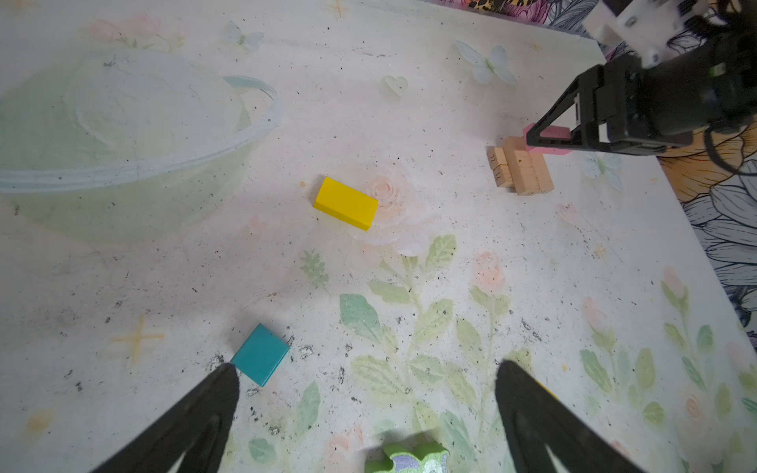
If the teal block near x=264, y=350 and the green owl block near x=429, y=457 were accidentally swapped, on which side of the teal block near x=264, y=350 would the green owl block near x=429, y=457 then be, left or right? Left
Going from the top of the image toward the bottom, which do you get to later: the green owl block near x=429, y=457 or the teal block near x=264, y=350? The green owl block
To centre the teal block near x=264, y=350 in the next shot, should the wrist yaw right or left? Left
